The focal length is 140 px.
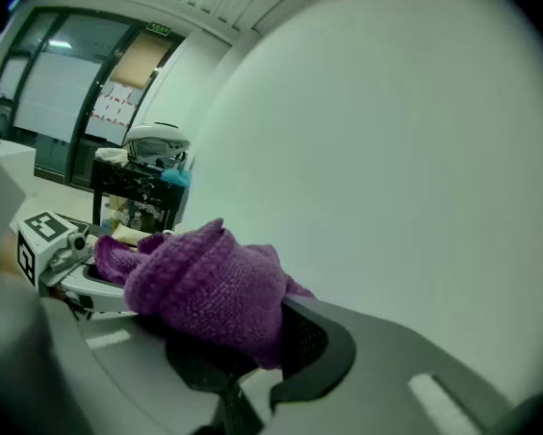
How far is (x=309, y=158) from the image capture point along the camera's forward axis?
171 mm

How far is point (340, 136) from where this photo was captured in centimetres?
14.5

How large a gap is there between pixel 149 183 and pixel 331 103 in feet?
2.749

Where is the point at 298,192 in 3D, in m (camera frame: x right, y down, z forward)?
(0.033, -0.029, 0.171)

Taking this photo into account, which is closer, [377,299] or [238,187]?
[377,299]

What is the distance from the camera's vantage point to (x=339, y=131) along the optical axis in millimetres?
147

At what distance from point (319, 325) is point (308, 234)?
9.5 cm

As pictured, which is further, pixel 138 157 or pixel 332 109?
pixel 138 157

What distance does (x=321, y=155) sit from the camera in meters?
0.159

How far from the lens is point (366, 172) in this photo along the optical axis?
0.117m

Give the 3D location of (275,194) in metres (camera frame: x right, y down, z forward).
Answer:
(0.006, -0.032, 0.201)

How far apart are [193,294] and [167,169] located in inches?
38.48

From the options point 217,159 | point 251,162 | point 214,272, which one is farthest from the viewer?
point 217,159

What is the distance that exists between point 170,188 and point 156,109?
149.9 cm

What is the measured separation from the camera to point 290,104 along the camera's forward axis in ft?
0.768

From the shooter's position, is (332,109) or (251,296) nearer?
(251,296)

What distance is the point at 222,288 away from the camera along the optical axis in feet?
0.224

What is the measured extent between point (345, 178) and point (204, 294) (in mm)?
147

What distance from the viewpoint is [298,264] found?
14.7cm

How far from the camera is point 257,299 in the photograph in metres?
0.075

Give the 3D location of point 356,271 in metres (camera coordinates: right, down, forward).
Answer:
(0.069, 0.044, 0.105)

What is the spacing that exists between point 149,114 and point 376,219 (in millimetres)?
2257

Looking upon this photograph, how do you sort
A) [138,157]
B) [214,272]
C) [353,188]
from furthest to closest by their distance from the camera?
[138,157] → [353,188] → [214,272]
